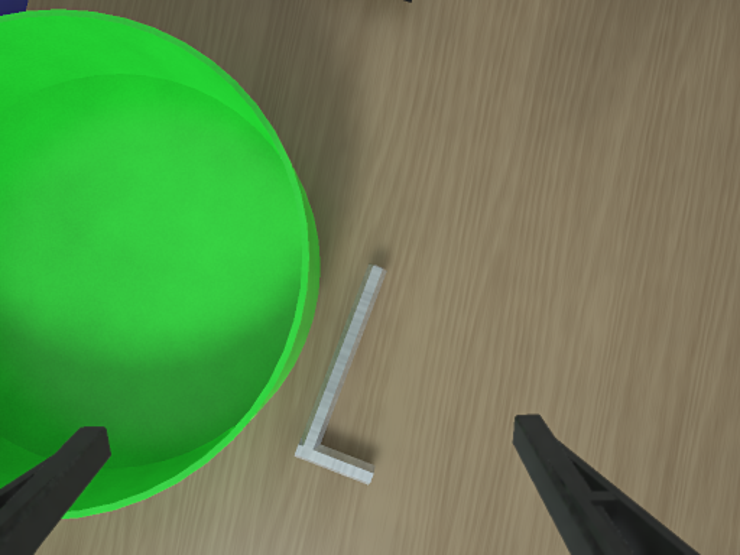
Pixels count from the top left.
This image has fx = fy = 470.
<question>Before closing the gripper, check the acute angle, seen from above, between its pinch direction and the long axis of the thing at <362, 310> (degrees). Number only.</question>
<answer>68</answer>
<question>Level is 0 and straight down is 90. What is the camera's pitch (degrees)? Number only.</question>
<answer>87</answer>
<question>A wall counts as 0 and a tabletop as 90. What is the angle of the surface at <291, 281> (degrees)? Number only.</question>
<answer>90</answer>
